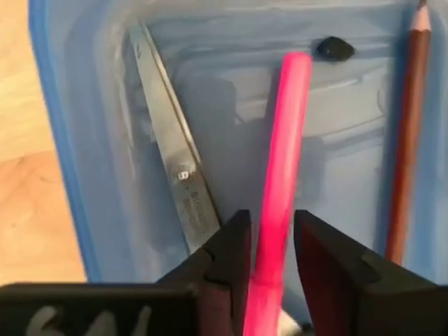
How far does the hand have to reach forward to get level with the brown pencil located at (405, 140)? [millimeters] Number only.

14

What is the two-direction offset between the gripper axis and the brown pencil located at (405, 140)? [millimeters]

right 50 and up 26

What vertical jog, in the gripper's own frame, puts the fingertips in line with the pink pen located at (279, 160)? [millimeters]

up 23

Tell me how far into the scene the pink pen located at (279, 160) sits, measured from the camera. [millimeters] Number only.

100

